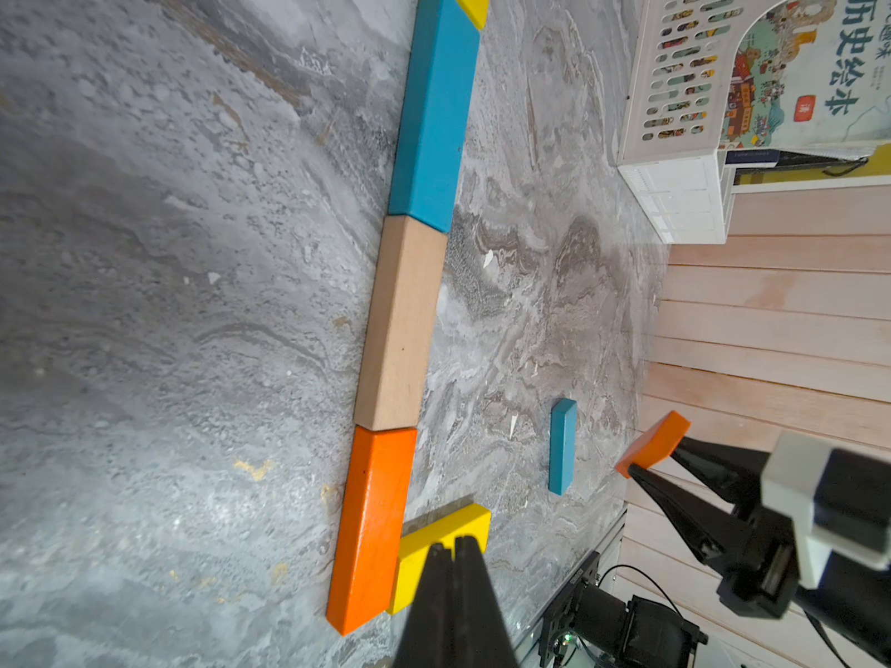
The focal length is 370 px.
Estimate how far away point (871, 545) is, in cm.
16.0
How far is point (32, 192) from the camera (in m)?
0.088
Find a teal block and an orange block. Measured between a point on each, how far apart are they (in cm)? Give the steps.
Teal block: at (446, 43), depth ≈ 16.3 cm
Orange block: at (382, 451), depth ≈ 17.2 cm
Gap across the image ≈ 17.2 cm
Depth gap = 17.2 - 16.3 = 0.9 cm
Total distance = √(gap across the image² + depth gap²) = √(17.2² + 0.9²) = 17.2 cm
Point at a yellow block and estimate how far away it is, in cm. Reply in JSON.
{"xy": [468, 522], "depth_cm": 24.0}
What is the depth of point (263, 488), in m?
0.144
